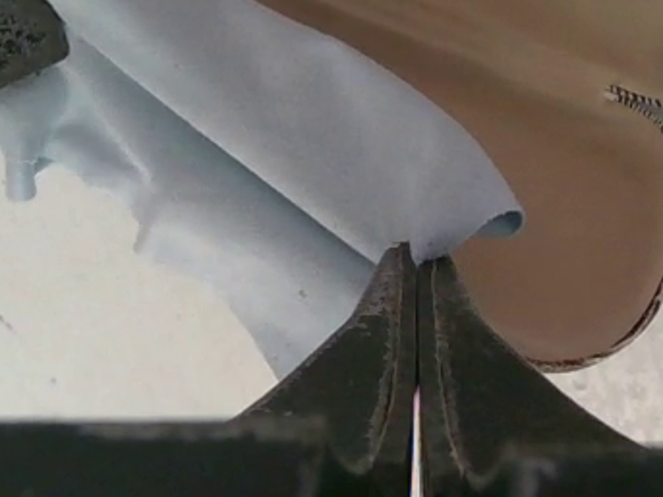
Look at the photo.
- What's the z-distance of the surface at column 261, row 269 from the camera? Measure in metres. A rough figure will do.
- 0.16 meters
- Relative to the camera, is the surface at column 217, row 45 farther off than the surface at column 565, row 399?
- yep
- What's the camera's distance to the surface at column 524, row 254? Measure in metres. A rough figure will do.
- 0.15 meters
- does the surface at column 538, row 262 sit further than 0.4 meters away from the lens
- nope
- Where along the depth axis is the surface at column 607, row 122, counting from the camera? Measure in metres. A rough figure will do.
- 0.16 meters
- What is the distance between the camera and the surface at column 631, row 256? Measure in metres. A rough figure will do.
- 0.15 meters
